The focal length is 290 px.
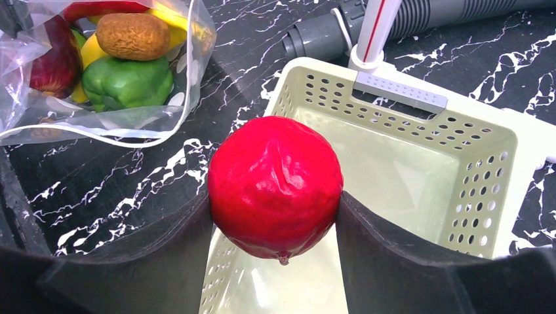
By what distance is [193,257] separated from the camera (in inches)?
4.22

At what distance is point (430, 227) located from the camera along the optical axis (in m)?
0.293

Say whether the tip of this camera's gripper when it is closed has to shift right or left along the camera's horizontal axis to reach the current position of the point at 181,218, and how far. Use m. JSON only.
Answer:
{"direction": "left", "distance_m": 0.028}

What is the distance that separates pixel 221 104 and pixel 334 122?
13.9 cm

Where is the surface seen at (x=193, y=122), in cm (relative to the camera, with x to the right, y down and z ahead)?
(-10.4, -4.7, 35.0)

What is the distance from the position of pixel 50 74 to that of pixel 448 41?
16.87 inches

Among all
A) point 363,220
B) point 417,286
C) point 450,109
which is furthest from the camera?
point 450,109

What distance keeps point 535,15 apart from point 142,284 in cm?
48.5

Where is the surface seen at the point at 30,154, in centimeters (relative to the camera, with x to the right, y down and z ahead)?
(-31.8, -0.7, 36.1)

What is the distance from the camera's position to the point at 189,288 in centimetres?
10.3

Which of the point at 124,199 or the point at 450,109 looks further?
the point at 124,199

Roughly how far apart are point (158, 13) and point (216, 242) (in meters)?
0.246

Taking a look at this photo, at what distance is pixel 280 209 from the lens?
0.396ft

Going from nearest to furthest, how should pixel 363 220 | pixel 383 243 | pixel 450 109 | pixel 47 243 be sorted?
1. pixel 383 243
2. pixel 363 220
3. pixel 450 109
4. pixel 47 243

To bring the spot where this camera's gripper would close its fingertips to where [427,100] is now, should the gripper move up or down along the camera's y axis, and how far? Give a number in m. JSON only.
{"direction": "up", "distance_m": 0.069}

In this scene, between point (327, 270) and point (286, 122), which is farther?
point (327, 270)

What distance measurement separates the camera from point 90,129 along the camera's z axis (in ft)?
0.757

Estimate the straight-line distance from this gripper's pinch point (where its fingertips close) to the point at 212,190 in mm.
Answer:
29

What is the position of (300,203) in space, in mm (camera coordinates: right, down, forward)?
(9, 19, 122)

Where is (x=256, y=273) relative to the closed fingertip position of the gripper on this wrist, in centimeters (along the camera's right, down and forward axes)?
(-1.5, 10.1, 14.8)

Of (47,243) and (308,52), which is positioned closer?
(308,52)

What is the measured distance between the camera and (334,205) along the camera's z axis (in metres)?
0.133

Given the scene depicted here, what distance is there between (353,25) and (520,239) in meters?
0.278

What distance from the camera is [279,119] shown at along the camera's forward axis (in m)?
0.142

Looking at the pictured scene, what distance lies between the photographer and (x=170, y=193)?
1.085 feet

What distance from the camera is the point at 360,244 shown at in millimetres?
100

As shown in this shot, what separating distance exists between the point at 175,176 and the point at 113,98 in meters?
0.106
